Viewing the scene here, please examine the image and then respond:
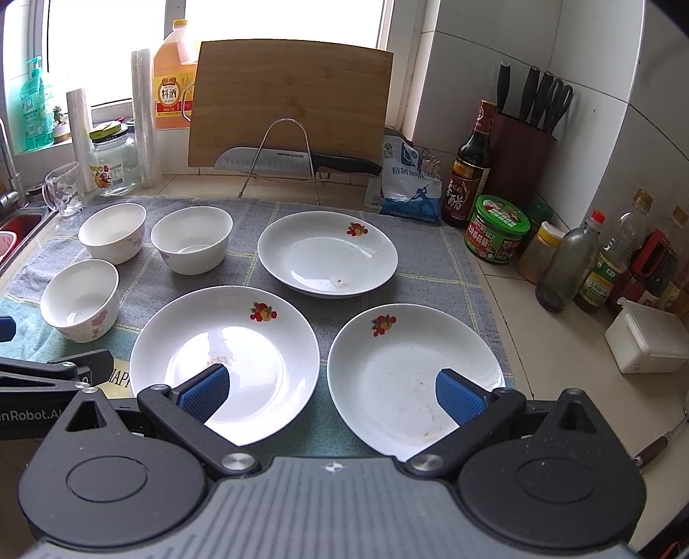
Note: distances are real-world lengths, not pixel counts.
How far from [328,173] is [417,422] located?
453 millimetres

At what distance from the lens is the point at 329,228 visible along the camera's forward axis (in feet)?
1.567

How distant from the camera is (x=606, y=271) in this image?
384 millimetres

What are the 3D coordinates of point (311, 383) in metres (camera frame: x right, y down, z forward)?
(-0.018, 0.077, 0.271)

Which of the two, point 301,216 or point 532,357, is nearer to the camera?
point 532,357

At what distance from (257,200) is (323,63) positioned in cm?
28.2

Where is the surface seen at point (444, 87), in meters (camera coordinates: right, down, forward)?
(0.213, -0.396, 0.493)

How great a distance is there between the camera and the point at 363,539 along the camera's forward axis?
0.037m

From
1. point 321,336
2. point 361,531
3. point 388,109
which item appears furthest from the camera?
point 388,109

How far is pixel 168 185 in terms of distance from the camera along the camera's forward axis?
1.909ft

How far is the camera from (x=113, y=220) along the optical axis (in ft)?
1.338

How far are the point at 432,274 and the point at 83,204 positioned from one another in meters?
0.675

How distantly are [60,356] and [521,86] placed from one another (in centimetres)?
86.9

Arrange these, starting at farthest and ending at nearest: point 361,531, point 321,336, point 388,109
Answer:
point 388,109 > point 321,336 > point 361,531

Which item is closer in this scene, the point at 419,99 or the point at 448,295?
the point at 448,295

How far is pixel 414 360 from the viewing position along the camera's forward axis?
333 mm

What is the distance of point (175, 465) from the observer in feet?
0.164

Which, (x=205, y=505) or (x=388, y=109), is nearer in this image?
(x=205, y=505)

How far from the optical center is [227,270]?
1.341 feet

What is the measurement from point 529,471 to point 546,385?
373 millimetres

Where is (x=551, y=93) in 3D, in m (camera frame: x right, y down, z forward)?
(0.403, -0.371, 0.399)

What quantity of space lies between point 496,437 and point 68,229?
670 mm

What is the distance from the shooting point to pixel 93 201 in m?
0.517
